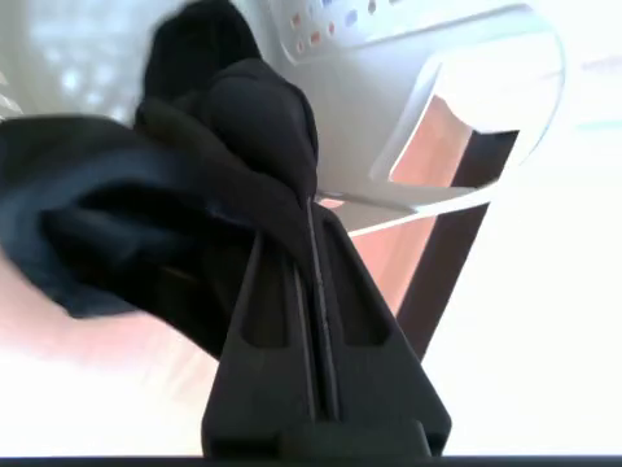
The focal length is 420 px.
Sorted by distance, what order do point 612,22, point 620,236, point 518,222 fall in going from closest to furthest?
point 612,22
point 620,236
point 518,222

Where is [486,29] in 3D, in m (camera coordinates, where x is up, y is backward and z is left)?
(0.161, -0.345, -0.137)

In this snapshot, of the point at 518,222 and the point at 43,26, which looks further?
the point at 518,222

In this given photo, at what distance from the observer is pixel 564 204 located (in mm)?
601

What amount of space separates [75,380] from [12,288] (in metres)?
0.152

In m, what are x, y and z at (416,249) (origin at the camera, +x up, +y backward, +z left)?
(-0.029, -0.778, -0.187)

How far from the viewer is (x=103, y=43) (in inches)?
18.60

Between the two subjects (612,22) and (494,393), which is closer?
(612,22)

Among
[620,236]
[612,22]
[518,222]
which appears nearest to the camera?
[612,22]

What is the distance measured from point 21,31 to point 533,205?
0.694m

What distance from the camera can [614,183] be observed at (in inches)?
21.83

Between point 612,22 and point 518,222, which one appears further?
point 518,222

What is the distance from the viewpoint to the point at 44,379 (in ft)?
1.713

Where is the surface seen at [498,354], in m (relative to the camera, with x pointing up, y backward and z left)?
(-0.165, -0.597, -0.252)

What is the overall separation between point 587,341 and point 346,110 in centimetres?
38.2

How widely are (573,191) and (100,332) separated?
663 millimetres

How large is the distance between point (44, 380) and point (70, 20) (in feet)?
1.486

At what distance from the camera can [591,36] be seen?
0.452 meters

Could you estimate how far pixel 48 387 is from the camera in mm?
526

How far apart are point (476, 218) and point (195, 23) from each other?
20.59 inches

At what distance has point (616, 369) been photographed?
47.7 cm

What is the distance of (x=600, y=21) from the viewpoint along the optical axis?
0.430m

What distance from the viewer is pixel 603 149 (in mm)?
582
